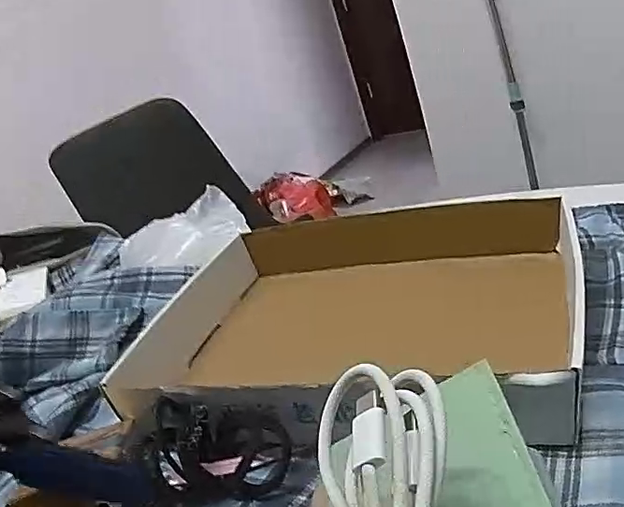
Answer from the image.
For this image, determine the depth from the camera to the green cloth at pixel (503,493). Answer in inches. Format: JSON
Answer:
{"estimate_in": 5.5}
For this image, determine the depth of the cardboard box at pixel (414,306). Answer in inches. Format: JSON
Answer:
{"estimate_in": 13.3}
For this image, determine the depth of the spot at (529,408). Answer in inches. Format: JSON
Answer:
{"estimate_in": 7.9}
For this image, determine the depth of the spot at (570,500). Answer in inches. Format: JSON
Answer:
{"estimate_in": 7.1}
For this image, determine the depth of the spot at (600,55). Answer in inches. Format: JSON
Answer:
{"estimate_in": 46.2}
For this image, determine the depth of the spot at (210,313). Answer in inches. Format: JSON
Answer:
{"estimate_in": 15.1}
